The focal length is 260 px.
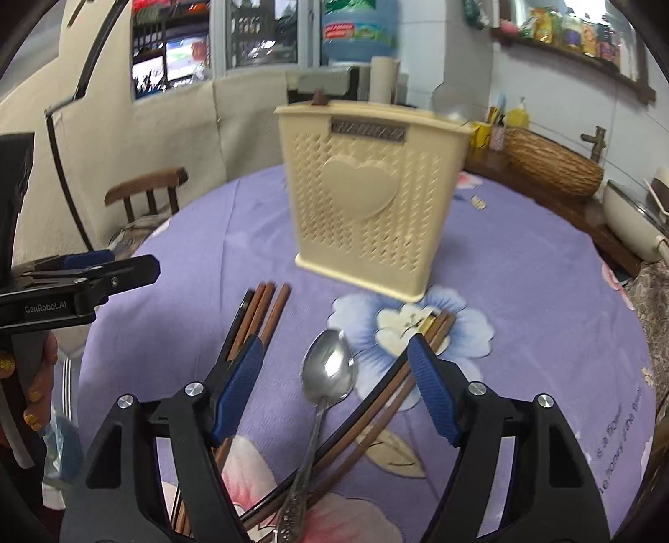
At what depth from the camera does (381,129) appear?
14.3 cm

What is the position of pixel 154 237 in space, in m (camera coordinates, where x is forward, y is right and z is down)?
(0.309, -0.263, -0.046)

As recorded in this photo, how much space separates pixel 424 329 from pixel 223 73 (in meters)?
1.03

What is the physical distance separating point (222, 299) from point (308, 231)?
10.3 centimetres

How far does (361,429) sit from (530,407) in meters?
0.11

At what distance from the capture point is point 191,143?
75.4 cm

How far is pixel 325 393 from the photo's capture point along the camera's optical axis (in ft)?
0.51

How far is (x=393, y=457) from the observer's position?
12.5 centimetres

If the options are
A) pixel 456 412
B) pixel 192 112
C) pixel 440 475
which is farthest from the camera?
pixel 192 112

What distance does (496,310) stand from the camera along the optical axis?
21.3 cm

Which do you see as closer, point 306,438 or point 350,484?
point 350,484

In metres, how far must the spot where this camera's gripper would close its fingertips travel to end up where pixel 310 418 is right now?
0.07

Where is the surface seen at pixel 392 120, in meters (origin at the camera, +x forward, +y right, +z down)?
(0.136, 0.036, -0.091)

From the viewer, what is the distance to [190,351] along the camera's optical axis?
0.18 metres

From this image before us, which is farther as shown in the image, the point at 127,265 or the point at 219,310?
the point at 219,310

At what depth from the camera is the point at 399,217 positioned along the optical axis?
18.1cm

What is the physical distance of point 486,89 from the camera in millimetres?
769

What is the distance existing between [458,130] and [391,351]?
0.16 metres

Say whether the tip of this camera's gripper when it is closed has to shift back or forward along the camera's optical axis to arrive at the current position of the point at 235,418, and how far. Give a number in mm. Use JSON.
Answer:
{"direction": "back", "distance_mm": 57}

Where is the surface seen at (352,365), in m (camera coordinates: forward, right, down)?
(0.167, 0.013, 0.066)

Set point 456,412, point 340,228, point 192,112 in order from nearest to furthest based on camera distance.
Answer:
point 456,412 < point 340,228 < point 192,112

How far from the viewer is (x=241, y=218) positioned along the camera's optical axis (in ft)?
1.10

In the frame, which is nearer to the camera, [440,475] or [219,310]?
[440,475]

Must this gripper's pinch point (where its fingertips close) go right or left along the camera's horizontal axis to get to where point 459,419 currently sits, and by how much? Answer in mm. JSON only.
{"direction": "right", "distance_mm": 37}

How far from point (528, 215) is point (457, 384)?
45.8cm

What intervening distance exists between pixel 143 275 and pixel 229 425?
0.367 feet

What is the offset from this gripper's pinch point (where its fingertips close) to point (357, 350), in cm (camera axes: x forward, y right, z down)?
(6.0, 1.7, 2.5)
